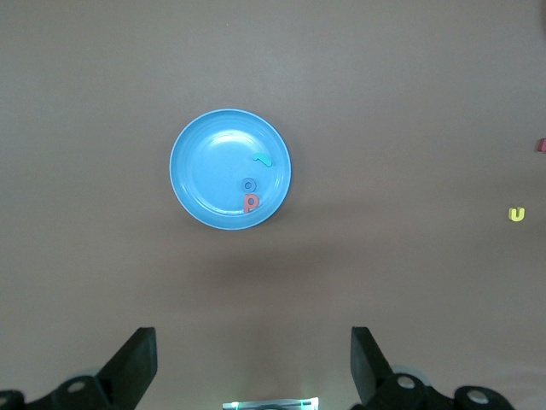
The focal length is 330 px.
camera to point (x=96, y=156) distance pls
55.2 centimetres

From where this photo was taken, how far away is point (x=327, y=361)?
64.2 centimetres

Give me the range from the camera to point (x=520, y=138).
56.7 centimetres

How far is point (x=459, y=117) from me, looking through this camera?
55.7 centimetres

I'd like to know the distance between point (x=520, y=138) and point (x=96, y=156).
72.6 centimetres

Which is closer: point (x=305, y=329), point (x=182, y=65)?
Point (x=182, y=65)

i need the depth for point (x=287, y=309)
61.7 centimetres

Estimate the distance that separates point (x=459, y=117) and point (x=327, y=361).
50.7 centimetres

